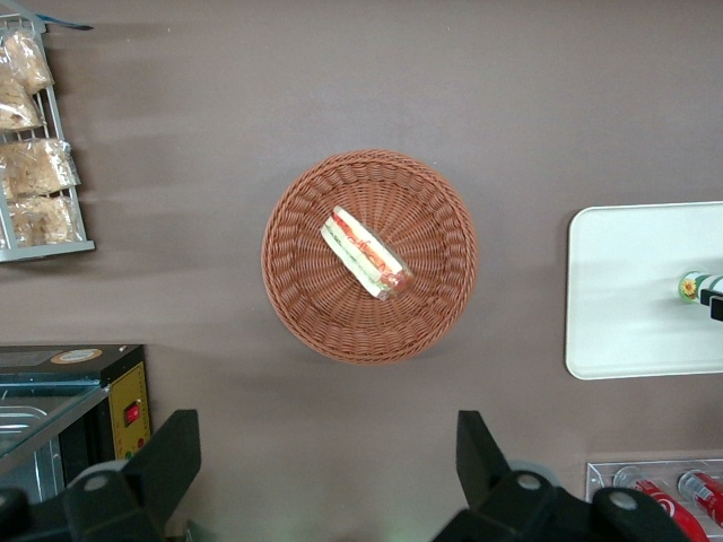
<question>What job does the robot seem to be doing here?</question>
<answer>It seems to be moving packaged food items to or from the basket and tray.</answer>
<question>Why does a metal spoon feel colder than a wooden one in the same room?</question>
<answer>Metal conducts heat away from your hand faster than wood does.</answer>
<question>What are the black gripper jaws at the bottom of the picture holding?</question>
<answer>Nothing that can be seen</answer>
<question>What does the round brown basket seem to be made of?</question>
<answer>Woven wicker or rattan</answer>
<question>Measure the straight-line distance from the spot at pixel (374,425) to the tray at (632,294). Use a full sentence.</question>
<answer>Taking depth into account, the spot at pixel (374,425) and the tray at (632,294) are 426 mm apart.</answer>
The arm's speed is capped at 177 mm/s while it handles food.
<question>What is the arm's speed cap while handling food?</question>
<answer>177 mm/s</answer>
